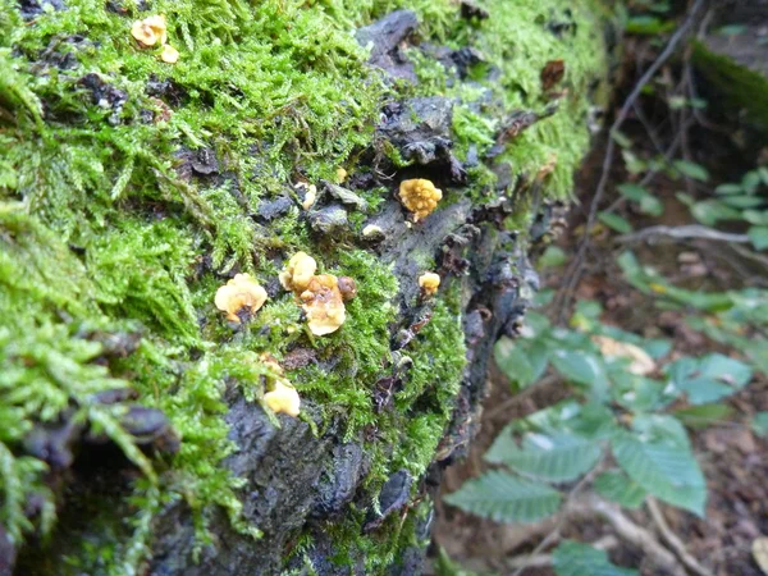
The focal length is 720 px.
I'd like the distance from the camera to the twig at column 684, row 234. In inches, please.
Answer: Around 23.0 inches.
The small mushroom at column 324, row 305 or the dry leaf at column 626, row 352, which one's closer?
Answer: The small mushroom.
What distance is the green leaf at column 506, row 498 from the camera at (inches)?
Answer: Around 14.9 inches.
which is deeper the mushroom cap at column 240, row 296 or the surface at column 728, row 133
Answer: The surface at column 728, row 133.
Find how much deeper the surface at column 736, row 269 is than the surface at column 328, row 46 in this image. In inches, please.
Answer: Around 16.5 inches.
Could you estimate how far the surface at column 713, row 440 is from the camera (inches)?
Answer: Around 23.2 inches.
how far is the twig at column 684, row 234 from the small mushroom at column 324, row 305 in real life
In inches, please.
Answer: Around 17.9 inches.
